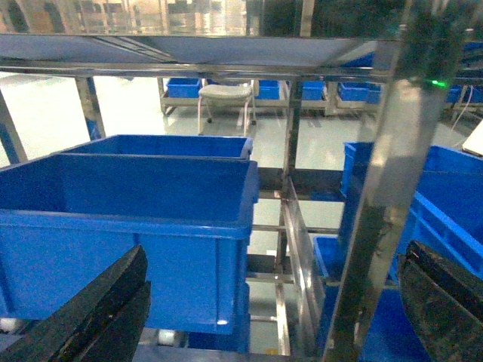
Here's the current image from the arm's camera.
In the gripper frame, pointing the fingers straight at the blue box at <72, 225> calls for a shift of 209 mm left and 146 mm down.
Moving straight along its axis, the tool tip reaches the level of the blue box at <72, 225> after 207 mm.
